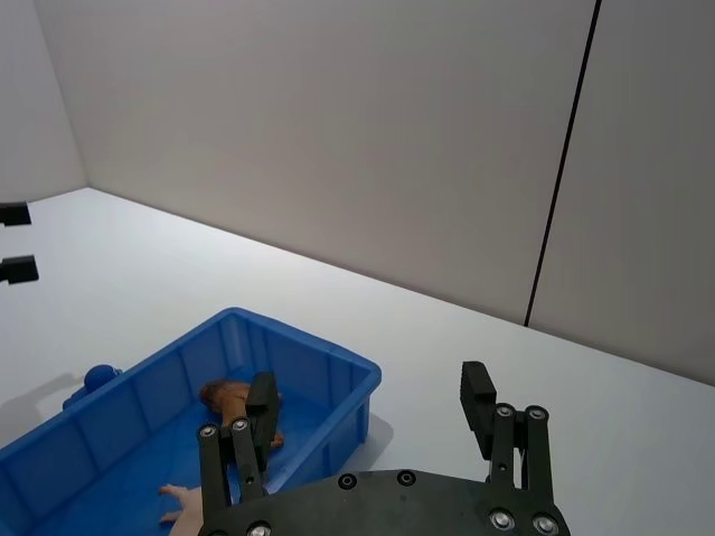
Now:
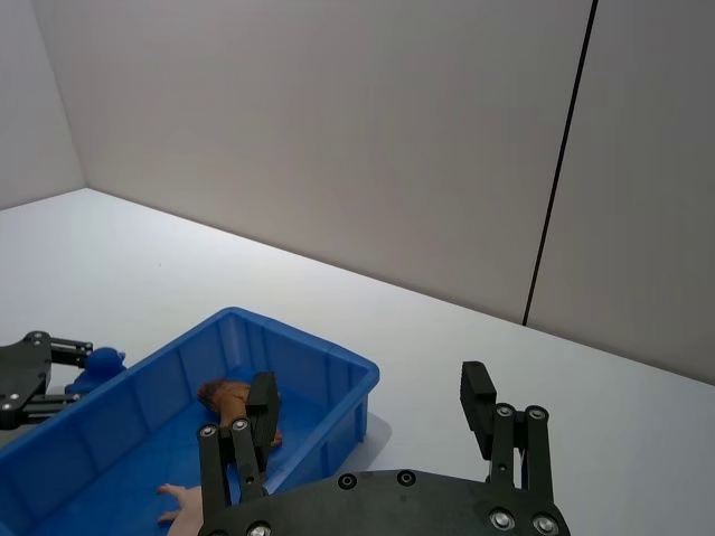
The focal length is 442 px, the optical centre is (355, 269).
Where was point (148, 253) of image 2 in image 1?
[149, 253]
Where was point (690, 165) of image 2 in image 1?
[694, 166]
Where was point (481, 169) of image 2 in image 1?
[483, 170]
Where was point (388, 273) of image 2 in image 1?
[390, 273]
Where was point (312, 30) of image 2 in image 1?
[314, 30]
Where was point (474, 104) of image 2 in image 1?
[477, 104]
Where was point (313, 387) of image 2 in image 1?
[315, 388]
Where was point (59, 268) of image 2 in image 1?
[61, 267]
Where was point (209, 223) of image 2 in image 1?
[211, 223]
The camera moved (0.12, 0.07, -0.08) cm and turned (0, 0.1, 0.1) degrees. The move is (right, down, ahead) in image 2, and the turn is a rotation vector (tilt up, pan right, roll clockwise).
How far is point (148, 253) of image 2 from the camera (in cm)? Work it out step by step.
Same point in image 1: (149, 253)
Lens distortion: small
With the camera's turn undone = (149, 253) rotated by (0, -0.1, -0.1) degrees = (148, 253)
Shift in x = 148 - 148 = 0 px, too small to triangulate
Depth ≈ 70.5 cm
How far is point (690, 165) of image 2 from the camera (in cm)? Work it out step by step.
Same point in image 1: (694, 166)
Lens distortion: small
With the camera's turn undone = (694, 166) rotated by (0, -0.1, -0.1) degrees = (693, 166)
Shift in x = 693 - 690 = 3 px, too small to triangulate
Depth ≈ 38.3 cm
